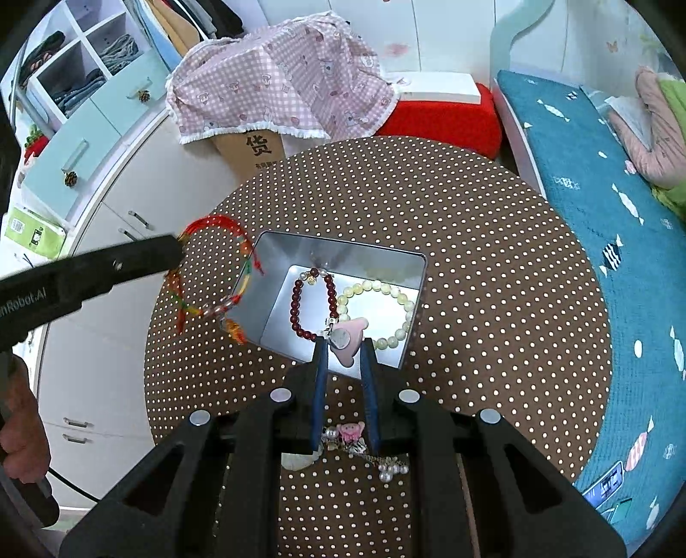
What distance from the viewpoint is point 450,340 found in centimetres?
20.7

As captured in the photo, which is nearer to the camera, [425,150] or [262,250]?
[262,250]

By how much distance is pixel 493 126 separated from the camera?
35.17 inches

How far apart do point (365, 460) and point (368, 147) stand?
36.4cm

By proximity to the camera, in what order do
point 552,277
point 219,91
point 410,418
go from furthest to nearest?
point 219,91 → point 552,277 → point 410,418

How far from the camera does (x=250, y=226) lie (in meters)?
0.324

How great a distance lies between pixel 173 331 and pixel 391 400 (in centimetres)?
31.3

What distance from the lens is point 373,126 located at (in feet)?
3.420

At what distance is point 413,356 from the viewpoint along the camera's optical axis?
209 mm

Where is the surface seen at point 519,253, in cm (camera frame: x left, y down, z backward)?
(-17.5, -2.7, -21.9)

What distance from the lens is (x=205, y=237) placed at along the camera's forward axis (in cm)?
34.3

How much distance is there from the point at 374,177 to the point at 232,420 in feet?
0.985

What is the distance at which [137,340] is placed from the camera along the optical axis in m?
0.713

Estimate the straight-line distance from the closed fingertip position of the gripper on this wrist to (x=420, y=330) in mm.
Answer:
110

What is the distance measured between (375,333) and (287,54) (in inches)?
34.39

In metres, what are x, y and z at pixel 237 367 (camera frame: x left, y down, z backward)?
(0.106, 0.088, -0.244)

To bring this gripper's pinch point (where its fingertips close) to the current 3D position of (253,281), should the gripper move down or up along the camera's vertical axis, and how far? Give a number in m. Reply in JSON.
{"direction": "up", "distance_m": 0.035}

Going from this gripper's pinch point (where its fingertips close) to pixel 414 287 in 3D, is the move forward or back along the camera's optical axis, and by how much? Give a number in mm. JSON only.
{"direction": "forward", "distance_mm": 94}

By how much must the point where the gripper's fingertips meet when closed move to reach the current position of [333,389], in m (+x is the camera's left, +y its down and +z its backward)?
(0.009, 0.057, -0.085)

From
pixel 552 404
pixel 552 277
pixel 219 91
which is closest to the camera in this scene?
pixel 552 404

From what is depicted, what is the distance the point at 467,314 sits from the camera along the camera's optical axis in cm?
21.1

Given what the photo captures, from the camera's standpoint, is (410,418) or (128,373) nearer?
(410,418)

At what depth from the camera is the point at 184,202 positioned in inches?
34.31

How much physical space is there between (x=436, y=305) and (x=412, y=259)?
0.210 feet

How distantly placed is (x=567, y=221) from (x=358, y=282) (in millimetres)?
626

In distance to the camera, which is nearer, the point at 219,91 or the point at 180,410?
the point at 180,410

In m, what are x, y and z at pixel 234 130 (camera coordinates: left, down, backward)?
(0.404, -0.559, -0.819)
